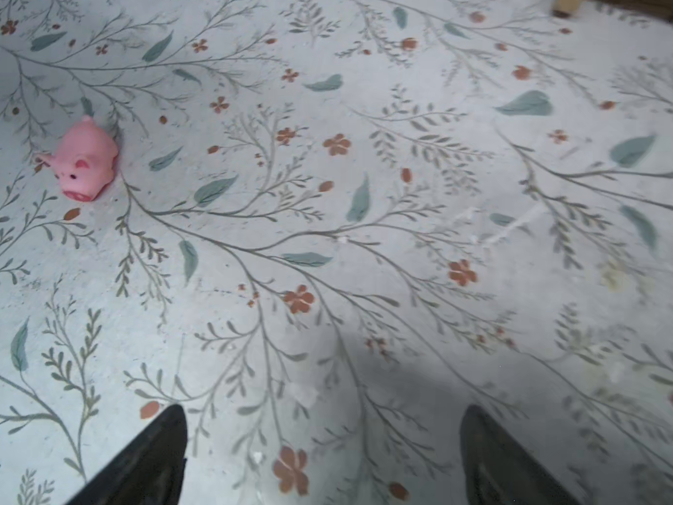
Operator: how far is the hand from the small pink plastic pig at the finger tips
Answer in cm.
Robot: 20.3 cm
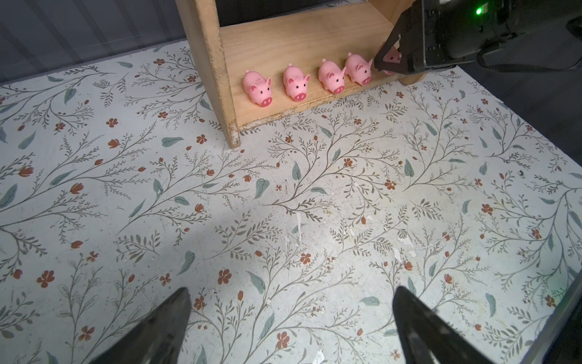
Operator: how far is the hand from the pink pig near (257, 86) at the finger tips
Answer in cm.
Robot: 24.3 cm
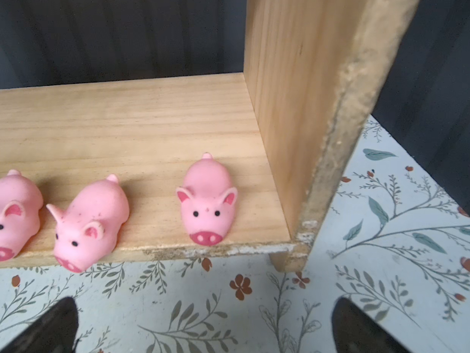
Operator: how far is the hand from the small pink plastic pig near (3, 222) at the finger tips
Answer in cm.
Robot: 11.8 cm
